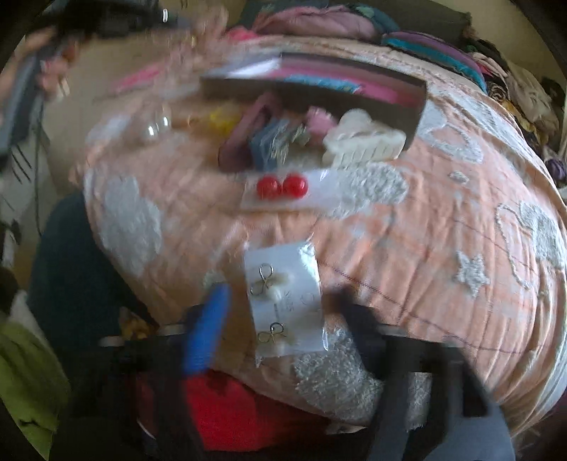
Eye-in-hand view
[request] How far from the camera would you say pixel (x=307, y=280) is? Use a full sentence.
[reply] The range from the camera to pixel (x=307, y=280) is 4.3 inches.
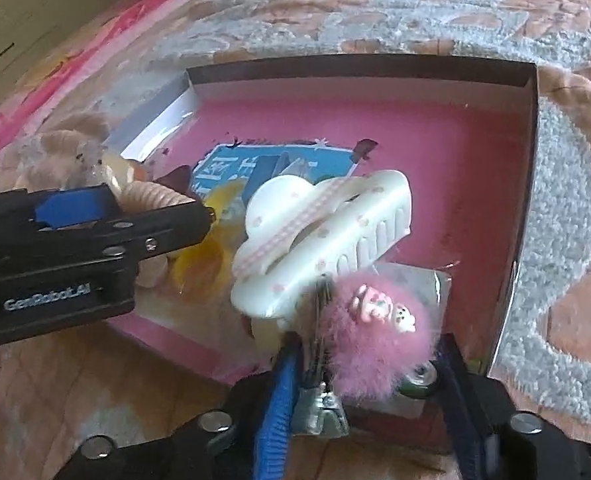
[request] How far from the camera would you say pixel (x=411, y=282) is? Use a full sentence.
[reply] The range from the camera to pixel (x=411, y=282) is 6.2 inches.
